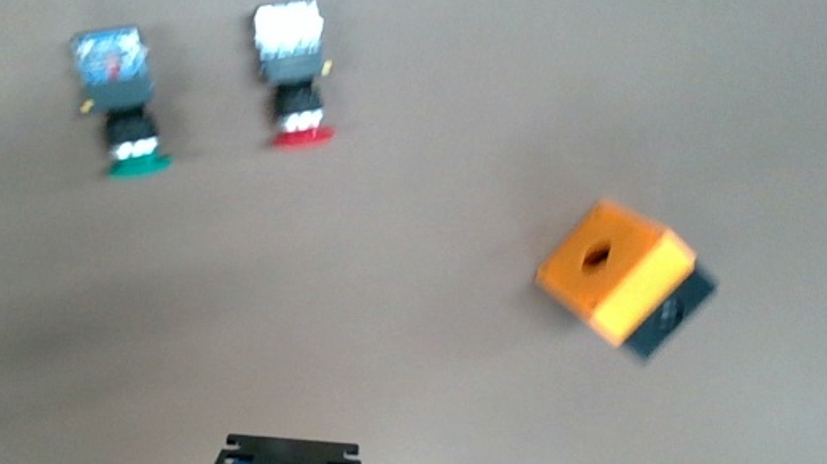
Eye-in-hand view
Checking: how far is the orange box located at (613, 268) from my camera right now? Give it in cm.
~40.5 cm.
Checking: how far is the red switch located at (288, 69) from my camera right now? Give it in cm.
~34.6 cm.
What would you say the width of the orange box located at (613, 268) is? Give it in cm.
~9.7 cm.
